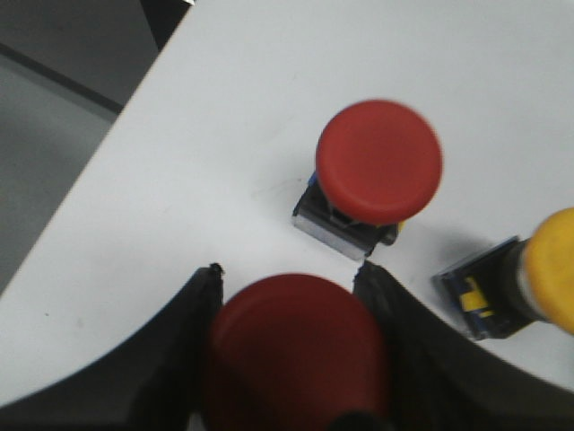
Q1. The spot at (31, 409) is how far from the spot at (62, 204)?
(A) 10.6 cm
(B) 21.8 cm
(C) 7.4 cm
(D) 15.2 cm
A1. D

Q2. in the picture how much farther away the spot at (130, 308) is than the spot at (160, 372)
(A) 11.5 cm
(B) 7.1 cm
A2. A

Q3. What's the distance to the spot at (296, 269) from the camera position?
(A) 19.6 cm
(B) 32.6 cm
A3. A

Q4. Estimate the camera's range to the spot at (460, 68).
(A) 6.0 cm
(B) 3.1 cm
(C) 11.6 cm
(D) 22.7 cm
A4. D

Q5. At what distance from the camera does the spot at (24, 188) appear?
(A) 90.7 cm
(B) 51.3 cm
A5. A

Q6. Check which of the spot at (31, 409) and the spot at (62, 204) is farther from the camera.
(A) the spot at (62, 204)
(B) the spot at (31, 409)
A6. A

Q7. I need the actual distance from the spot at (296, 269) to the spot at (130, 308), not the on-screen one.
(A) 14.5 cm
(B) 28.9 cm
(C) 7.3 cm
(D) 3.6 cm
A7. C

